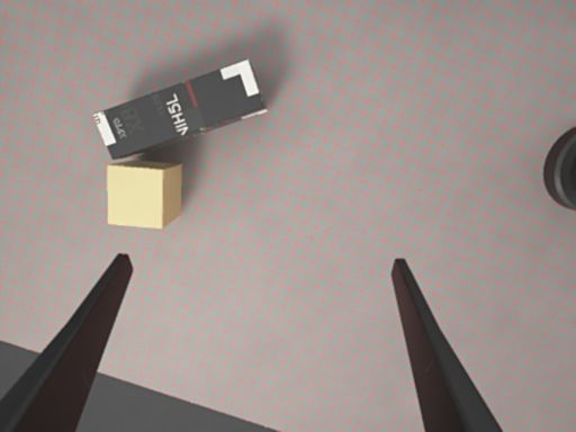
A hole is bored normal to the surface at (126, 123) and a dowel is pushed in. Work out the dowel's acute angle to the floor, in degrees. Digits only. 90
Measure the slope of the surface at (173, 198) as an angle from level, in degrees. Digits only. 90
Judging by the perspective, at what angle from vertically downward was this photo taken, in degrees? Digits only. 13
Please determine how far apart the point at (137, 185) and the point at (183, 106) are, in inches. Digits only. 3
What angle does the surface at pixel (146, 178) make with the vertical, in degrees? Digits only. 90
